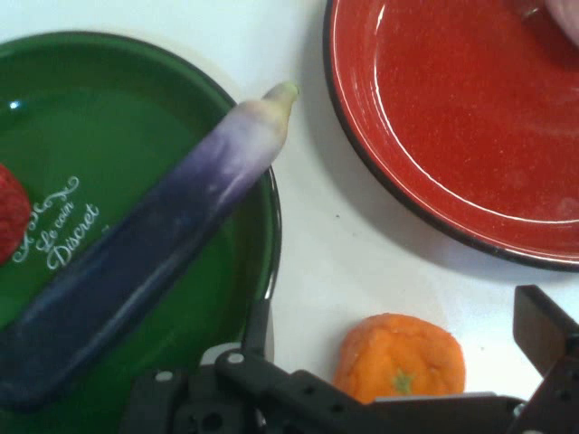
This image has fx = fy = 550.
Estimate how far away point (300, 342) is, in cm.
27.5
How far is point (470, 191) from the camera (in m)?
0.291
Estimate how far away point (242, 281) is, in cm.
26.8
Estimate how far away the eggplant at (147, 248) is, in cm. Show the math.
Real size ~ 3.4 cm
Opposite edges: (122, 221), (175, 278)
Apparent size = sqrt((175 - 122)**2 + (278 - 221)**2) = 78 px
Distance from the camera = focal length * real size / apparent size = 550 * 3.4 / 78 = 24.0 cm
